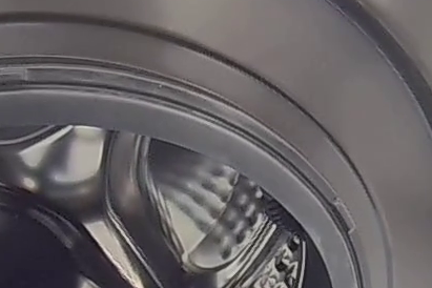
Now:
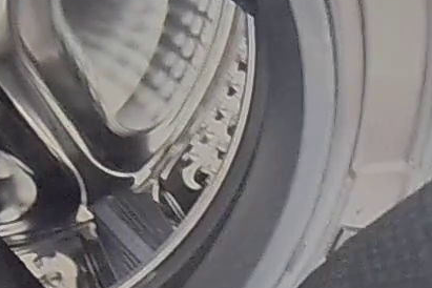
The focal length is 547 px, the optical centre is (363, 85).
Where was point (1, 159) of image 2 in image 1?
[86, 285]
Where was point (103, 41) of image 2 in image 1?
[180, 194]
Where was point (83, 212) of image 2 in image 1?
out of view
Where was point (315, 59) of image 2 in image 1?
out of view
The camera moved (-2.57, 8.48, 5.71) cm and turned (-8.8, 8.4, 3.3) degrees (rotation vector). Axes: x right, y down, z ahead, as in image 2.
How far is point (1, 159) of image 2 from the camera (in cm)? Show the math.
Same point in image 1: (86, 285)
Lens distortion: too large to triangulate
Estimated depth ≈ 44.1 cm
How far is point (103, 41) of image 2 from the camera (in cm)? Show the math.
Same point in image 1: (180, 194)
Lens distortion: too large to triangulate
Estimated depth ≈ 46.9 cm
